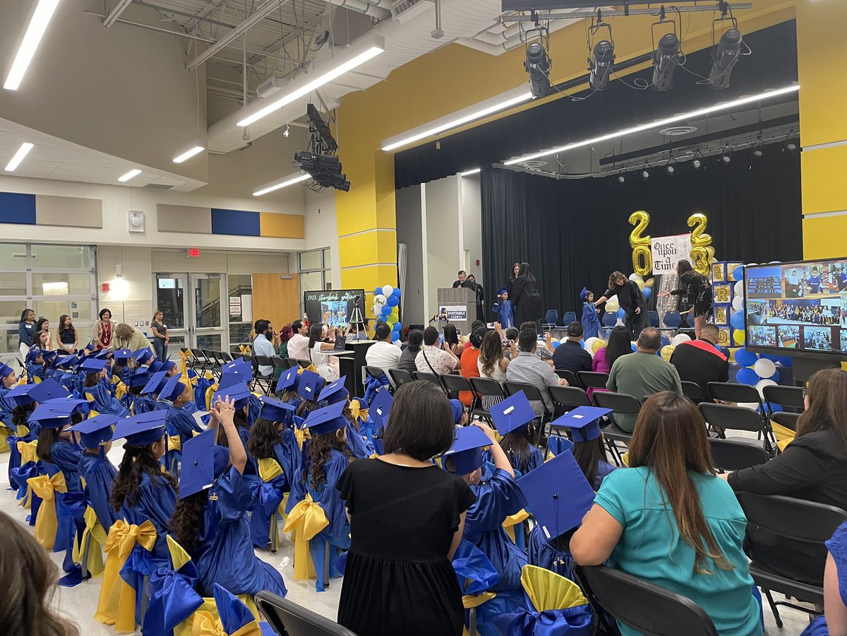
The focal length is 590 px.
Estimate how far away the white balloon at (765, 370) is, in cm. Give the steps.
Edge pixels: (762, 358), (762, 387)
True size ~ 30.3 cm
Apparent size = 387 - 358 = 29 px
Depth = focal length * true size / apparent size = 590 * 30.3 / 29 = 616.4 cm
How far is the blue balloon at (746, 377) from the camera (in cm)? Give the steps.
Edge pixels: (735, 378), (761, 378)
True size ~ 27.7 cm
Apparent size = 761 - 735 = 26 px
Depth = focal length * true size / apparent size = 590 * 27.7 / 26 = 628.6 cm
